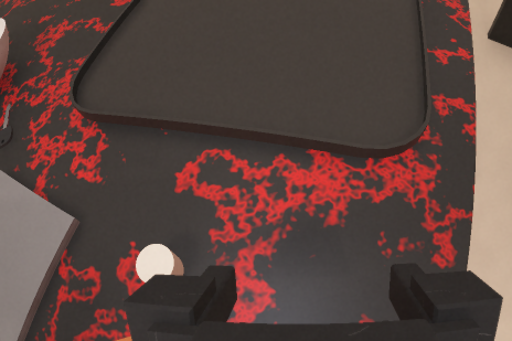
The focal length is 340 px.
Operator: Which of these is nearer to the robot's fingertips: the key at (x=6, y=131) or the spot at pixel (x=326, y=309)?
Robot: spot at pixel (x=326, y=309)
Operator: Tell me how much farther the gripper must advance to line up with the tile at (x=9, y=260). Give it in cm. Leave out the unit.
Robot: 2.8
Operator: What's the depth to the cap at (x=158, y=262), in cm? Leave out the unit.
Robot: 16.3
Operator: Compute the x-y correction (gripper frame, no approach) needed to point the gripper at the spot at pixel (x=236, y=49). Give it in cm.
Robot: left: 5.8, up: 13.1
